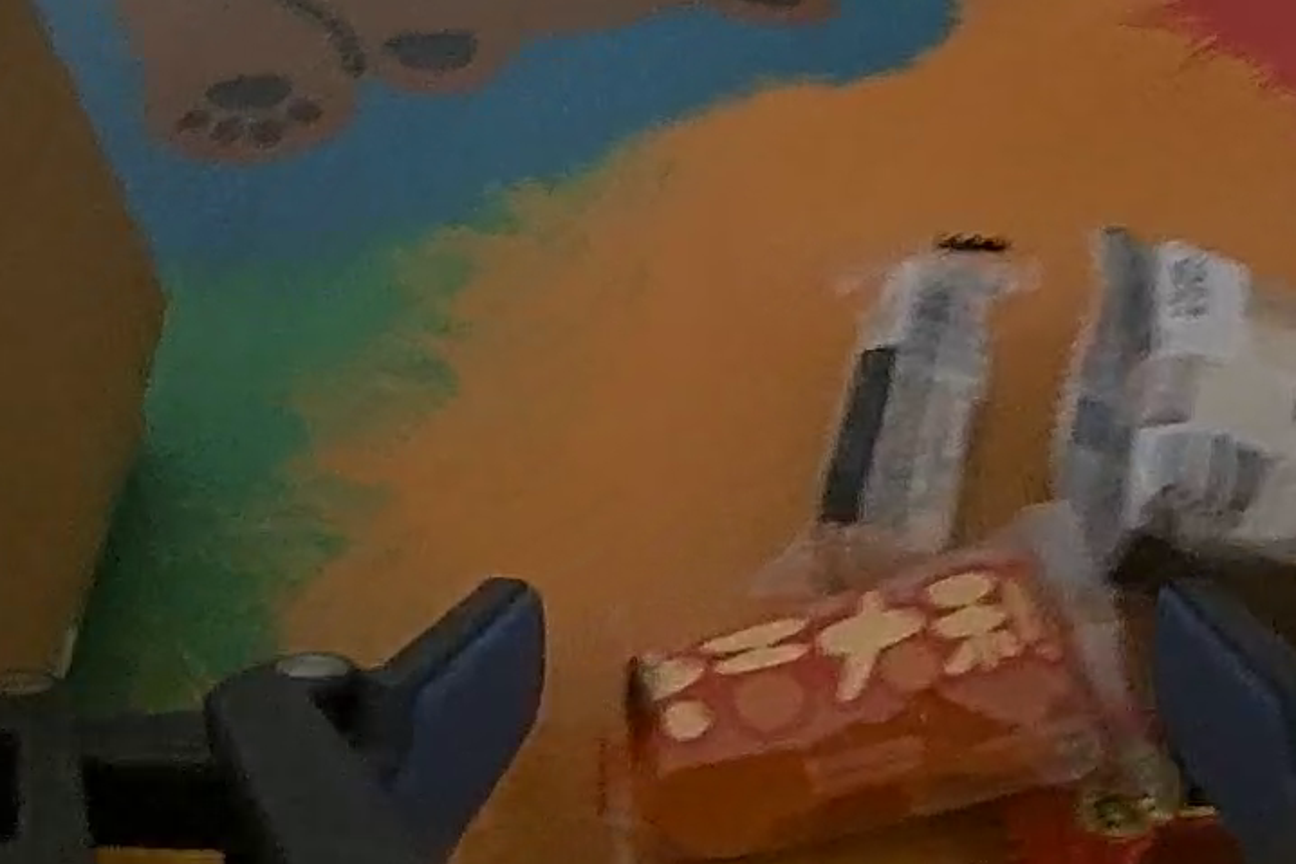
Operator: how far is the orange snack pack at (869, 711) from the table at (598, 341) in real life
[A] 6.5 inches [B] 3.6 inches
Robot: B
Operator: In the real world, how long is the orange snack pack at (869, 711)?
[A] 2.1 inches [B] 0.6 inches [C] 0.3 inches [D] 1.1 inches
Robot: A
